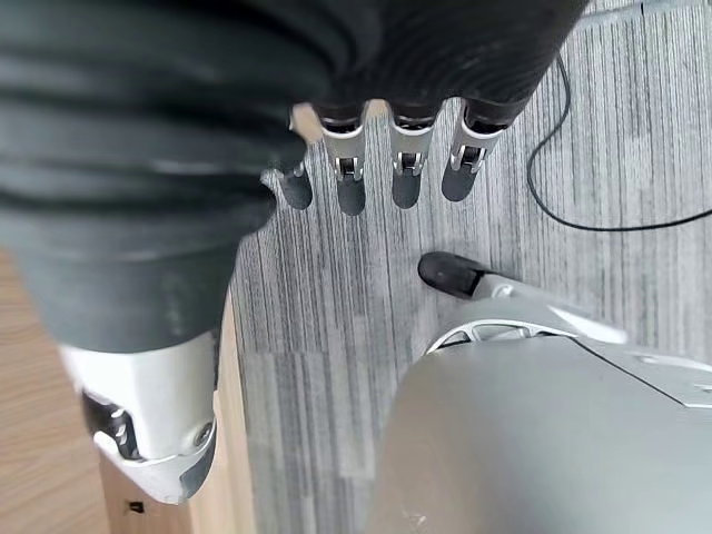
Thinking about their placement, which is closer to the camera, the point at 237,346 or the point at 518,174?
the point at 518,174

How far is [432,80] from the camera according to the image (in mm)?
71

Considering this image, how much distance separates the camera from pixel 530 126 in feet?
1.79

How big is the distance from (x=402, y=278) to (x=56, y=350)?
0.68 m

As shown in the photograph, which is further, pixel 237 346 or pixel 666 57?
pixel 237 346

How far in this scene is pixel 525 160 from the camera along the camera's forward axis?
552mm

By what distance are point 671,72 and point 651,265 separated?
274 millimetres

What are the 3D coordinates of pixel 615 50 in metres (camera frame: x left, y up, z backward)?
(-0.405, 0.342, -0.504)

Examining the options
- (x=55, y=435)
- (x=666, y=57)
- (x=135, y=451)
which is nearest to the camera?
(x=135, y=451)

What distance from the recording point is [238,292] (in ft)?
2.42

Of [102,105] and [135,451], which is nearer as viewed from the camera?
[102,105]

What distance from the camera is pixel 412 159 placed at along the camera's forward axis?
0.16 meters

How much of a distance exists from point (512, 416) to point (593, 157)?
1.801 ft

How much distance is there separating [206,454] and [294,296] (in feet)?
2.01

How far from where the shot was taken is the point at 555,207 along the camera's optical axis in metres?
0.54

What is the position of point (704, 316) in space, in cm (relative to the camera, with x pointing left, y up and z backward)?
(-52.5, -4.6, -49.3)

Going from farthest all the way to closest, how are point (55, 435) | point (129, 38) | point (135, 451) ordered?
1. point (55, 435)
2. point (135, 451)
3. point (129, 38)

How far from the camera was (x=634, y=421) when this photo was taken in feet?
0.42

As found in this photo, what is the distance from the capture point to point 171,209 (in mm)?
49

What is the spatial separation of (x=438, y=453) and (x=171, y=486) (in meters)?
0.11

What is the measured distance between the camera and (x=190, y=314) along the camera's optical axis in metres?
0.06

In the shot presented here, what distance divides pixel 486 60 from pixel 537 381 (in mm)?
146

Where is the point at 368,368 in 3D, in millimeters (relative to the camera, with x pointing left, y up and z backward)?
(-57, -159, -656)
